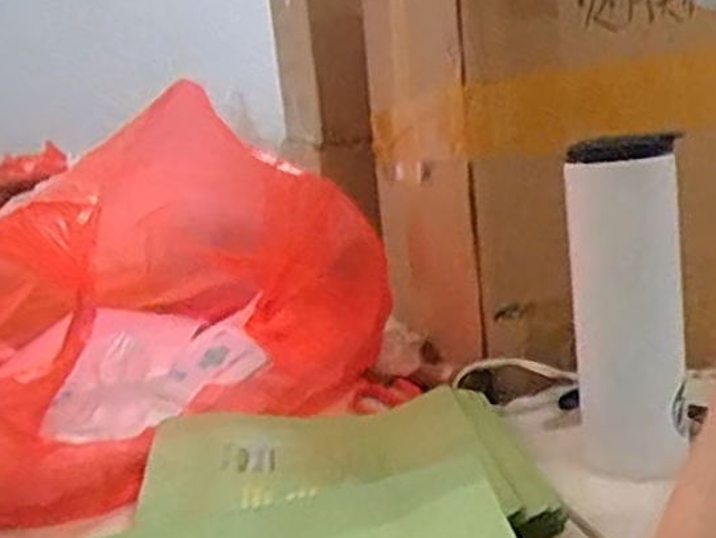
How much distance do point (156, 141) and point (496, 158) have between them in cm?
32.9

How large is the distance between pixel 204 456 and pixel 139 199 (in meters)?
0.320

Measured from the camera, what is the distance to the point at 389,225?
1033mm

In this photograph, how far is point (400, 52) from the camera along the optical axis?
0.861 m

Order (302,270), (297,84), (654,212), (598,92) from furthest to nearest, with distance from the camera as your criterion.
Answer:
(297,84) → (302,270) → (598,92) → (654,212)

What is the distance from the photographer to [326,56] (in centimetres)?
109.0

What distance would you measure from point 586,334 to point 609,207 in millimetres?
86

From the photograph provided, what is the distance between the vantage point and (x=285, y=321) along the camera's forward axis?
87.4 cm

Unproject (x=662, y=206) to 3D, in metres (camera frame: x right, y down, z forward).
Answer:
(0.191, -0.039, 0.571)

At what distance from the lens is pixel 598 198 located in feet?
1.897

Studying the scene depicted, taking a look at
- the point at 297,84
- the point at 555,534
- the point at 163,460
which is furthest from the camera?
the point at 297,84

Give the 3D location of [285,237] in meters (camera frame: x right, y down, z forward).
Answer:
(-0.066, -0.028, 0.817)

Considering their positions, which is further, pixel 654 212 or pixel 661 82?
pixel 661 82

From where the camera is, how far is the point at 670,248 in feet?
1.887

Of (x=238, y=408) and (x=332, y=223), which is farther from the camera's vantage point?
(x=332, y=223)

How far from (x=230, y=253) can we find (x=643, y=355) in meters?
0.555

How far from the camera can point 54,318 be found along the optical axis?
95.4cm

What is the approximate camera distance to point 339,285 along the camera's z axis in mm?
843

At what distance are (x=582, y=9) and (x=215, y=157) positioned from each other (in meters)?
0.423

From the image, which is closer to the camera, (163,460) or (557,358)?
(163,460)

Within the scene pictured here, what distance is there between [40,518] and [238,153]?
1.527 ft

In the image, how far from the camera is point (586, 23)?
68.7cm

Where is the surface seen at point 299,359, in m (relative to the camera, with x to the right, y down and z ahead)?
(-0.054, 0.084, 0.837)
